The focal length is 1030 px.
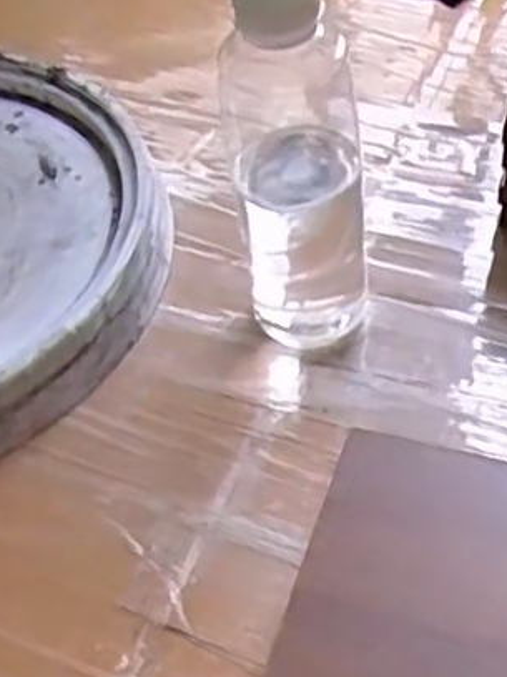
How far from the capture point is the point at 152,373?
48.5 centimetres

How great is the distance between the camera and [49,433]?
1.528 ft

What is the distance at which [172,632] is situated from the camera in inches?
15.74

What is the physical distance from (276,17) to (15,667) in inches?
10.22

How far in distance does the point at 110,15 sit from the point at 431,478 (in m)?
0.479

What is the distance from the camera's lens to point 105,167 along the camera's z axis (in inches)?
21.83

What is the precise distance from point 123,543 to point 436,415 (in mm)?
147

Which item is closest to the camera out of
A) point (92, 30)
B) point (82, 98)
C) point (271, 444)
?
point (271, 444)

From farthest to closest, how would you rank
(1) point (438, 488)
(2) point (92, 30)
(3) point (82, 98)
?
(2) point (92, 30) > (3) point (82, 98) > (1) point (438, 488)

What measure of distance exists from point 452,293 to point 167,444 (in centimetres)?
15.9

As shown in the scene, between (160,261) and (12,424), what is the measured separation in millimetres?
116

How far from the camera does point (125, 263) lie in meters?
0.488

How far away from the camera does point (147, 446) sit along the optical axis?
457 mm

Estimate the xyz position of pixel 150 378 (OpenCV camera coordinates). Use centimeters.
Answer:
(-4.8, 1.9, 48.3)

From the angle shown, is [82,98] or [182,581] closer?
[182,581]

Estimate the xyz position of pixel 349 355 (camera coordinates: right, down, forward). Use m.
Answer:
(0.046, 0.008, 0.489)

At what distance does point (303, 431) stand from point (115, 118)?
21.4cm

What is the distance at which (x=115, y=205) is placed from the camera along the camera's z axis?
0.535 meters

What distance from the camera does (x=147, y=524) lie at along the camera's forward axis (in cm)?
43.0

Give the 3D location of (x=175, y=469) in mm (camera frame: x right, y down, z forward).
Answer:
(-34, 58, 448)

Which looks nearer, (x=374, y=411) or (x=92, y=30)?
(x=374, y=411)

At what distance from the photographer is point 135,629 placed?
39.9 centimetres
